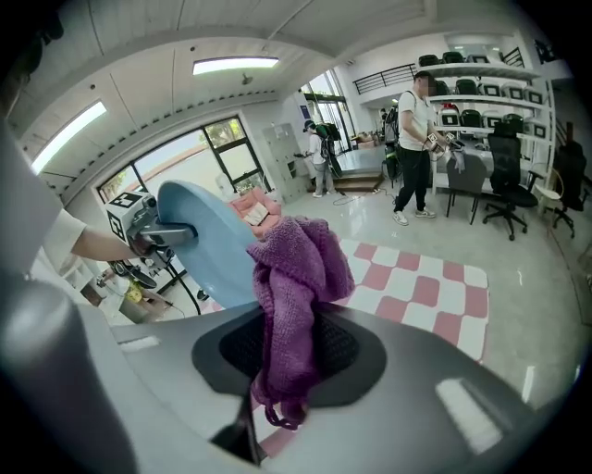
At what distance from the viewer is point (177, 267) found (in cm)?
248.6

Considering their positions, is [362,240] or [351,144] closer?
[362,240]

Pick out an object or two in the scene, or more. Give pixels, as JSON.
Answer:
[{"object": "cloth", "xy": [299, 273]}]

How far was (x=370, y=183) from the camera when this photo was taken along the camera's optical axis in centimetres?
253.3

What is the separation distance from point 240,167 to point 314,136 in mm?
2060

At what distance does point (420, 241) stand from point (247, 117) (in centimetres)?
439.6

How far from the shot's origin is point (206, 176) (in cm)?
297.0

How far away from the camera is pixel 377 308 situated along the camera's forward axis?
28.6 cm

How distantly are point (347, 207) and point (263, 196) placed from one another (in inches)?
57.27

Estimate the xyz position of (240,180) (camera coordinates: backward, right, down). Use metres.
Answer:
(-3.510, -1.410, -1.389)

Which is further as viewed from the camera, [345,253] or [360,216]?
[360,216]

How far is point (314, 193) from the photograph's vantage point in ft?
10.848

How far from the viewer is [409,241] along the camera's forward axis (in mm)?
1280

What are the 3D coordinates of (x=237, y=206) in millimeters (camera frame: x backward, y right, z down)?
(-2150, -890, -415)

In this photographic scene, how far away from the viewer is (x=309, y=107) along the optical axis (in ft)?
12.819

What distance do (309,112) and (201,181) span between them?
4.153 m

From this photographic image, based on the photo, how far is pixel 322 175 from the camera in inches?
117.03

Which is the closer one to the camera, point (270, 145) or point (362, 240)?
point (362, 240)
